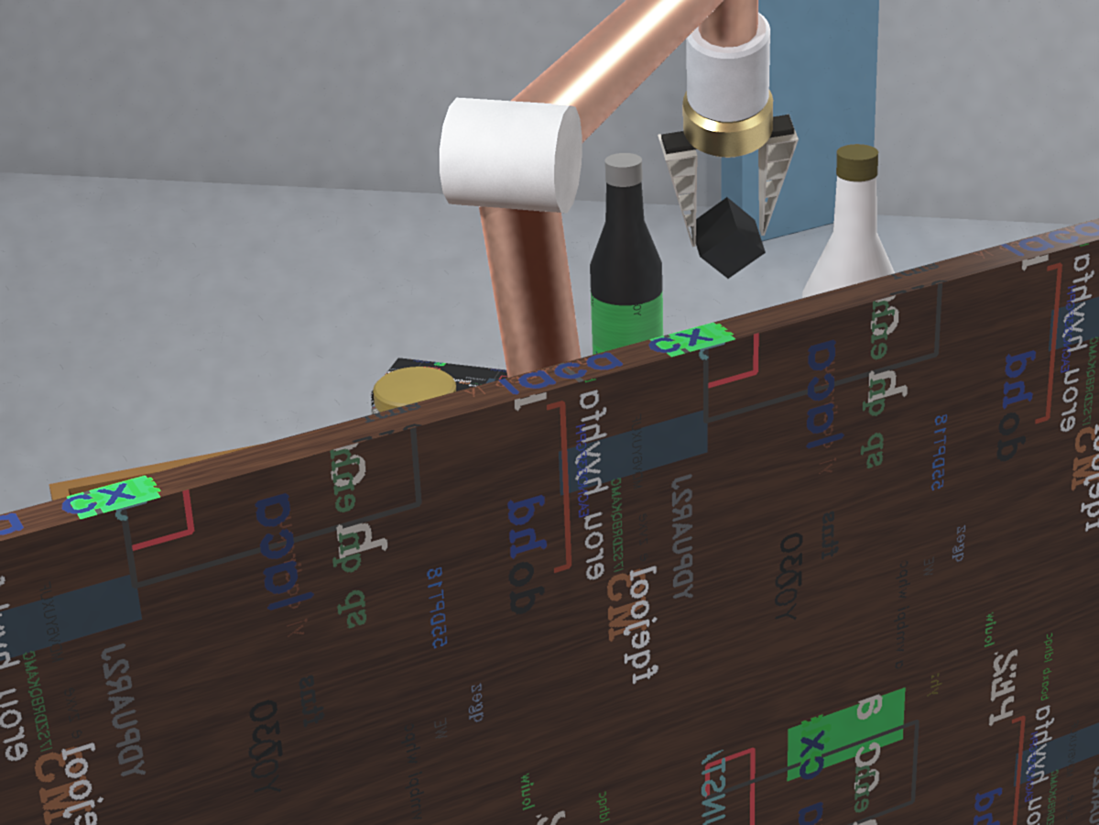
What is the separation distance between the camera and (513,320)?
1.238 metres

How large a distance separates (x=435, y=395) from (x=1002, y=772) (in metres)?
0.623

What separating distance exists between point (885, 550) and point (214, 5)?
10.810 feet

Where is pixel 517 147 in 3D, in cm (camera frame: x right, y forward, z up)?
(-1.6, 115.0, 13.8)

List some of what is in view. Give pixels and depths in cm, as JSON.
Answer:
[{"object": "block", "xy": [728, 238], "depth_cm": 179.0}]

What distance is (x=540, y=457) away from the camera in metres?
0.981

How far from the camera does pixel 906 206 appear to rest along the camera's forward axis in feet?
13.440

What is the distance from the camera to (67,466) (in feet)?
11.183

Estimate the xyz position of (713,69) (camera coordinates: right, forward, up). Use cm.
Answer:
(12.2, 164.3, 25.5)

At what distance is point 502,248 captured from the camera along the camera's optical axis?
1201mm

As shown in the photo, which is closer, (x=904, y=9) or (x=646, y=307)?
(x=646, y=307)

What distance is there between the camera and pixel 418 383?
1.717m

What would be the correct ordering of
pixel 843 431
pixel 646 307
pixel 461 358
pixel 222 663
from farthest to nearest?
pixel 461 358 → pixel 646 307 → pixel 843 431 → pixel 222 663

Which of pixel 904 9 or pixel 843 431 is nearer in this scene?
pixel 843 431

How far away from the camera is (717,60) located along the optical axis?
1636 mm

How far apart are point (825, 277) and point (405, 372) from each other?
34.0 cm

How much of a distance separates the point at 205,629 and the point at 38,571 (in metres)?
0.082

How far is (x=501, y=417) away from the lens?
37.85 inches
